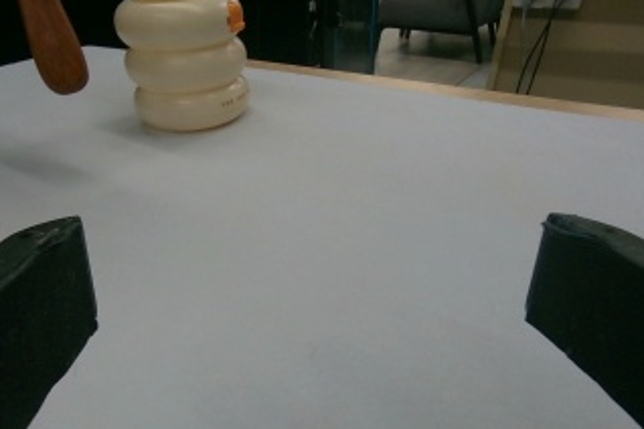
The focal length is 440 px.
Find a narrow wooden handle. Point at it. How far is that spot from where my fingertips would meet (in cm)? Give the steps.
Where the fingertips would meet: pixel (313, 272), depth ≈ 11.2 cm
Narrow wooden handle: pixel (53, 43), depth ≈ 27.1 cm
Ahead = object depth - fingertip depth = 27.1 - 11.2 = 15.9 cm
Right of the fingertips ≈ -14.8 cm
Down from the fingertips ≈ -13.0 cm
Straight-line distance = √(ahead² + right² + down²) = √(15.9² + (-14.8)² + (-13.0)²) = 25.3 cm
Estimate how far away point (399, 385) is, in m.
0.16
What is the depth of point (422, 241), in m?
0.23
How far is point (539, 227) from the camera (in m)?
0.24
